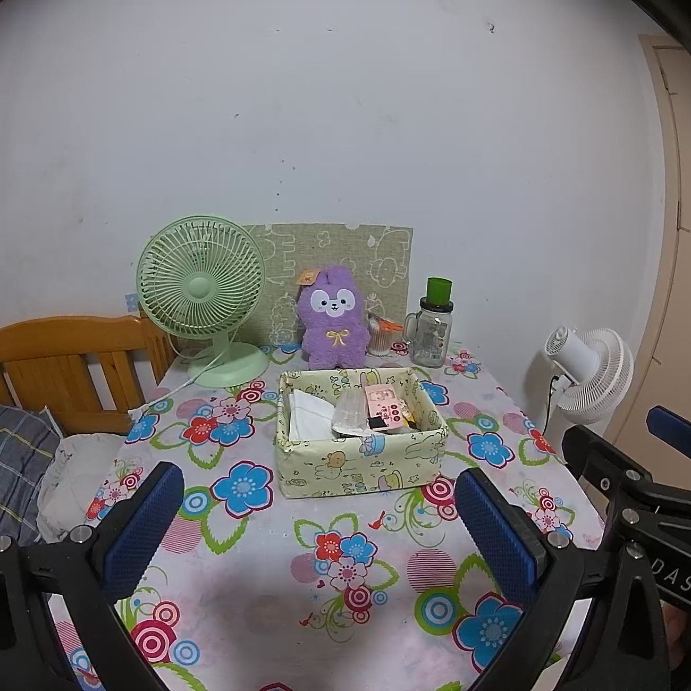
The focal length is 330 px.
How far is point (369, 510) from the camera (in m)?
0.374
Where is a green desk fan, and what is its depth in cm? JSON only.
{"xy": [200, 272], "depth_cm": 46.9}
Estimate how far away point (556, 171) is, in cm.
58.1
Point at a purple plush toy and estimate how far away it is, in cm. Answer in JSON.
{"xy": [329, 308], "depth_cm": 65.5}
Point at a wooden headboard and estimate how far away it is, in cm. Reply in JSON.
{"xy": [40, 353], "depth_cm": 70.6}
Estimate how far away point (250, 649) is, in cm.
21.9
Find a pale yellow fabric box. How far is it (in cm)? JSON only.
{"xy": [380, 461], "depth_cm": 35.9}
